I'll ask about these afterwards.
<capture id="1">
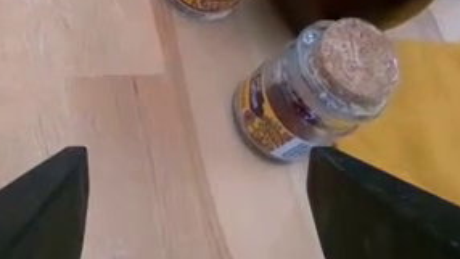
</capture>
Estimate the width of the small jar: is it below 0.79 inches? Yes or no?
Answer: No
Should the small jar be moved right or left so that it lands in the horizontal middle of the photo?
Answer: Left
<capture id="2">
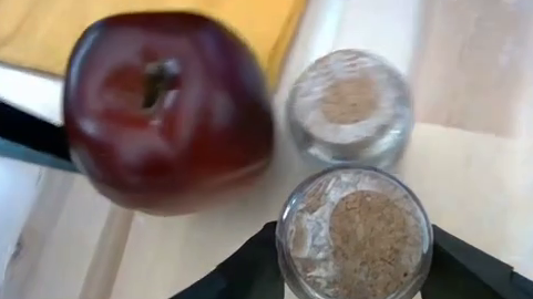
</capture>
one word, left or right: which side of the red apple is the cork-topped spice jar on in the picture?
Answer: Right
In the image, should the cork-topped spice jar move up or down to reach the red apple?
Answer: Up
